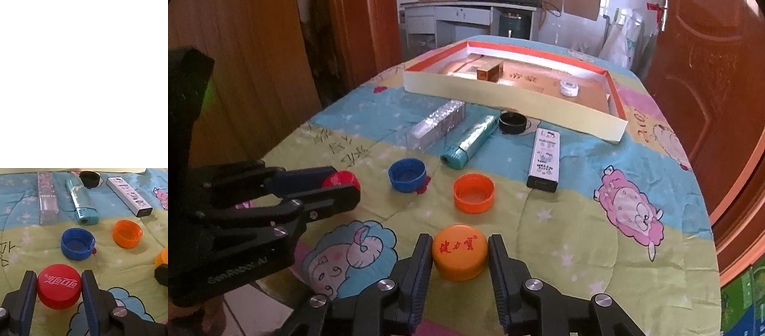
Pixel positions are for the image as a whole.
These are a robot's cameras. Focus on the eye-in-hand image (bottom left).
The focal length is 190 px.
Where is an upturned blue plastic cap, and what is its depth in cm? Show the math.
Position in the image: (78, 243)
Edge pixels: (60, 242), (94, 246)
Size in pixels = √((94 - 60)² + (246 - 242)²) = 34 px
Actual size ≈ 3.1 cm
Depth = focal length × actual size / size in pixels = 190 × 3.1 / 34 = 17.3 cm
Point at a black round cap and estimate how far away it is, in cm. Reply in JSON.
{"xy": [90, 178], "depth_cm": 26.9}
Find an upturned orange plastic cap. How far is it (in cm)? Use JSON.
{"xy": [127, 234], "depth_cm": 18.8}
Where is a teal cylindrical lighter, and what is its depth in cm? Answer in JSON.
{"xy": [80, 203], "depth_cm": 21.1}
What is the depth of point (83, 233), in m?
0.175
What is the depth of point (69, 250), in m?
0.157
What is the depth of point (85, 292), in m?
0.102
